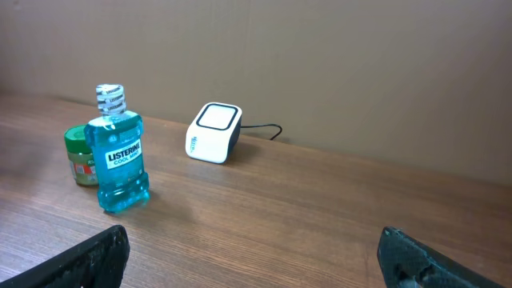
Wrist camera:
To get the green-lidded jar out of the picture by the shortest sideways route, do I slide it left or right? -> Left
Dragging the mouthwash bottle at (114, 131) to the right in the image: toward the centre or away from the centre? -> Toward the centre
